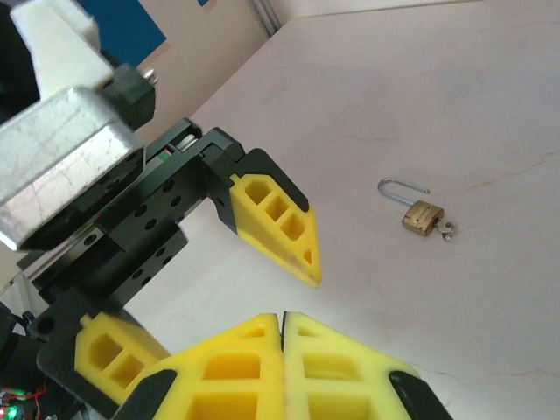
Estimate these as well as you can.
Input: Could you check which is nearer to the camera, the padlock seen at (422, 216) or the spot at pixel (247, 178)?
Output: The spot at pixel (247, 178) is closer.
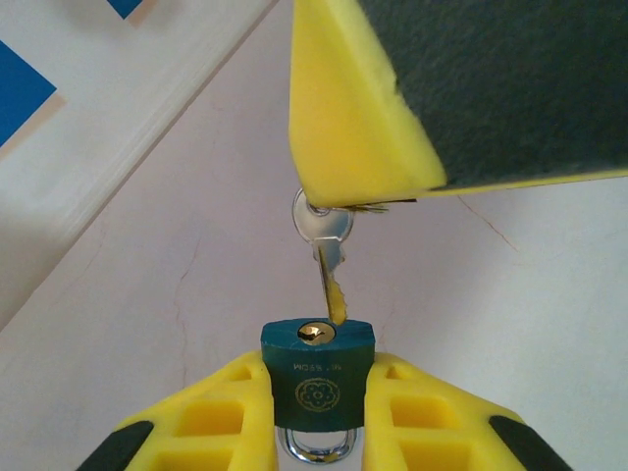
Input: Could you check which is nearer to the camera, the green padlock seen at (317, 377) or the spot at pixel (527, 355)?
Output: The green padlock seen at (317, 377) is closer.
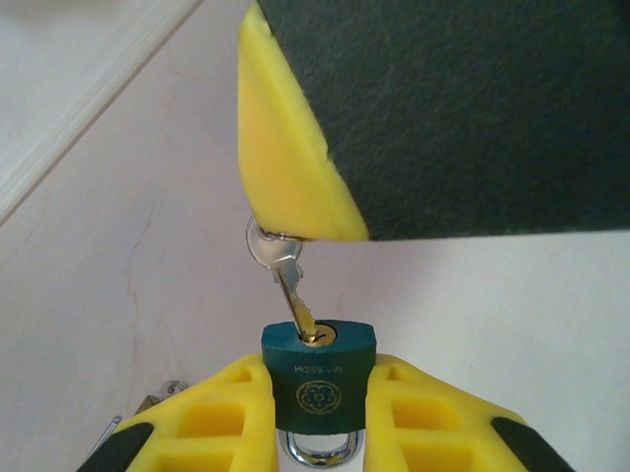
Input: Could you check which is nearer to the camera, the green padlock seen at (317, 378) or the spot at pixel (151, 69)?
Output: The green padlock seen at (317, 378) is closer.
